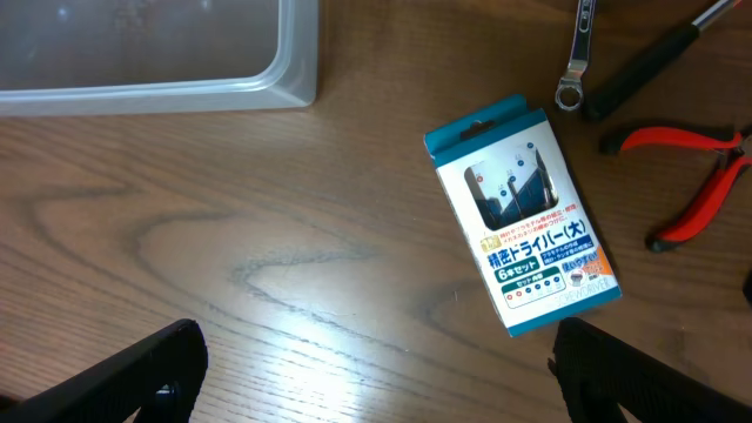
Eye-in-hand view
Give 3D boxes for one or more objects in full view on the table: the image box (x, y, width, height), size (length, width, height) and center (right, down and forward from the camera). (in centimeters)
1. screwdriver set box: [424, 95, 198, 241]; [14.6, 7.6, 2.4]; [9.4, 0.1, 25.7] cm

